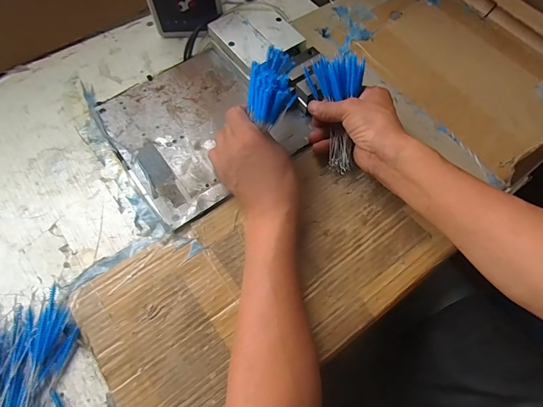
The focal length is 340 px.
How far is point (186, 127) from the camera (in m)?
0.462
